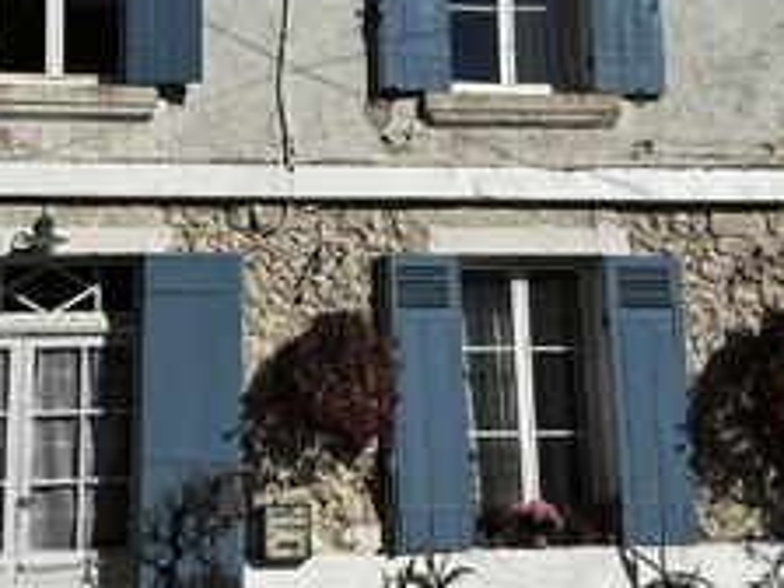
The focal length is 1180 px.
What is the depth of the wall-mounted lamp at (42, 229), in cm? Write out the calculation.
Edges: (11, 253), (53, 214)
True size ≈ 31.1 cm
Size in the image = √((53 - 11)² + (253 - 214)²) = 57 px
Depth = focal length · true size / size in the image = 1180 · 31.1 / 57 = 643.8 cm
